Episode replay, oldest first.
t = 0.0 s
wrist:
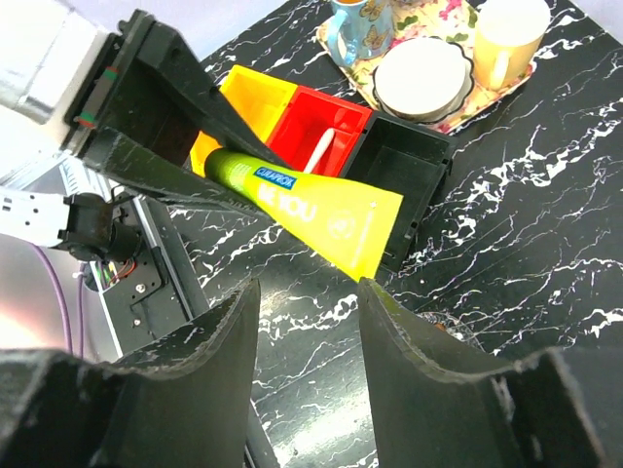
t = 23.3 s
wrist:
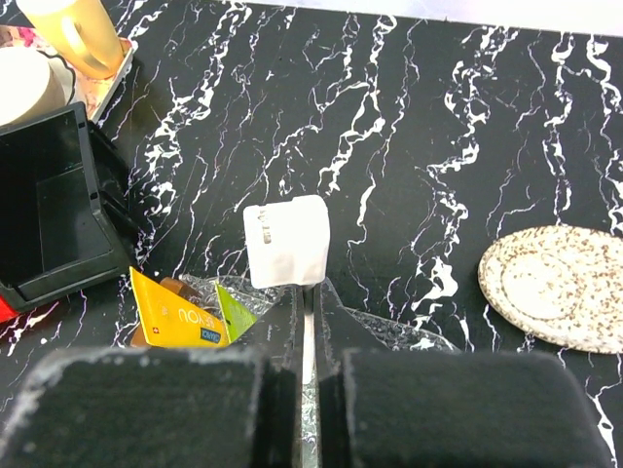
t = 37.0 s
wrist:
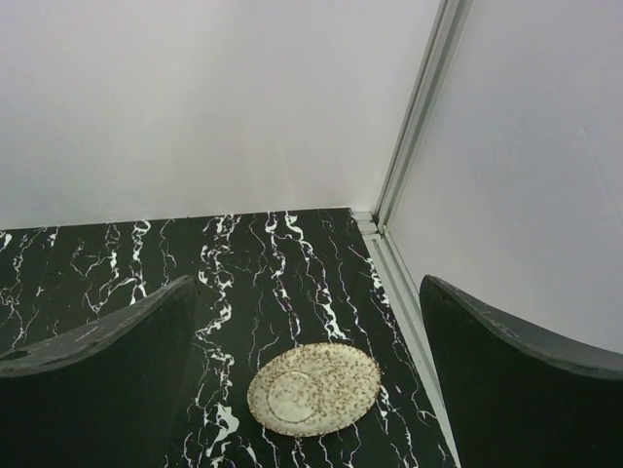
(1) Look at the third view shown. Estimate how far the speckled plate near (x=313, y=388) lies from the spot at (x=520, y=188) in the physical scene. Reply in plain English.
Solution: About 34.2 centimetres, straight-line.
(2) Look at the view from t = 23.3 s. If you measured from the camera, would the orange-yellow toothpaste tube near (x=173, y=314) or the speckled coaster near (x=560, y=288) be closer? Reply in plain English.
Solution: The orange-yellow toothpaste tube is closest.
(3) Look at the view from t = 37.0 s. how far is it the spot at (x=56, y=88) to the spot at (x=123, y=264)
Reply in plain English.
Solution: It comes to 25.7 centimetres.
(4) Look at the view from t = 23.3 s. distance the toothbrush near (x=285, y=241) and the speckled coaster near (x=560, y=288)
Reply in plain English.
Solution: Best guess: 33.9 centimetres.
